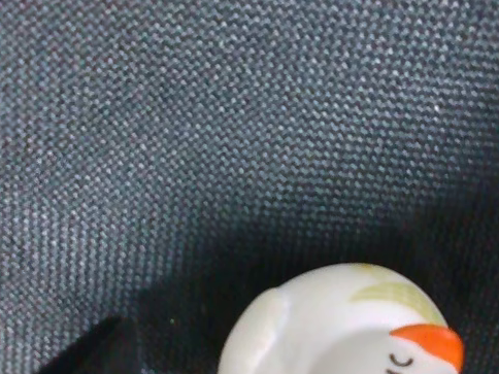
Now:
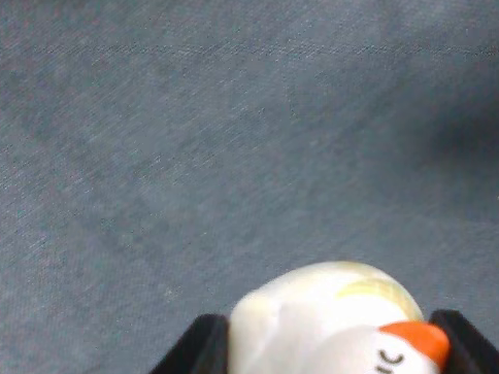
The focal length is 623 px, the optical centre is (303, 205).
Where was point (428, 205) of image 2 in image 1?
out of view
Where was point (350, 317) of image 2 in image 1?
moved
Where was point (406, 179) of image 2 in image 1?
out of view
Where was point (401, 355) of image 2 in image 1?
moved
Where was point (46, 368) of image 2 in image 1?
out of view
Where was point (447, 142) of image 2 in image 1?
out of view
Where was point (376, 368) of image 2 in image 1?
moved
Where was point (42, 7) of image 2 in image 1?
out of view
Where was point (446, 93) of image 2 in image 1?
out of view
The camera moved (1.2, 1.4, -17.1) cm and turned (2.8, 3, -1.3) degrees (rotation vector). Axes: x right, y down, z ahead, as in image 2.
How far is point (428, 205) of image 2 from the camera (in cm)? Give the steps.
Match in image 1: out of view, so can't triangulate
Depth by eye ≈ 30.4 cm
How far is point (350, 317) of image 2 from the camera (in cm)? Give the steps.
Match in image 1: it moved, so can't triangulate
Depth by eye ≈ 10.5 cm
